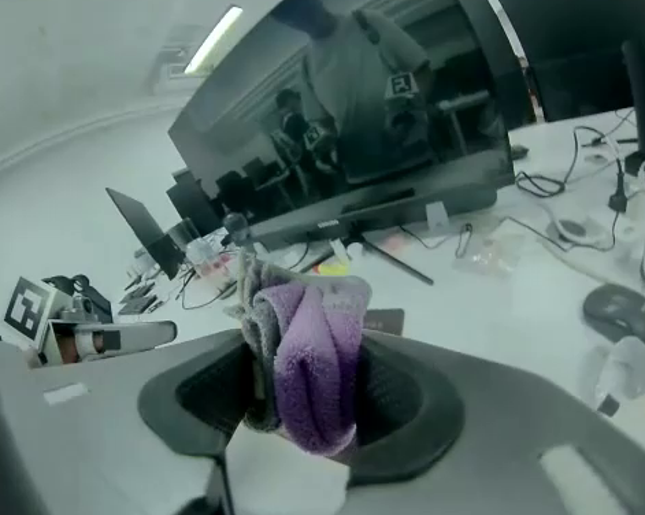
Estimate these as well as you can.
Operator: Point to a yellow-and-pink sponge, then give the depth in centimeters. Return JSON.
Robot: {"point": null, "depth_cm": null}
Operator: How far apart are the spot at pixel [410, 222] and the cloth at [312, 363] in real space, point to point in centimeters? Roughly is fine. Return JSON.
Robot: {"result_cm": 42}
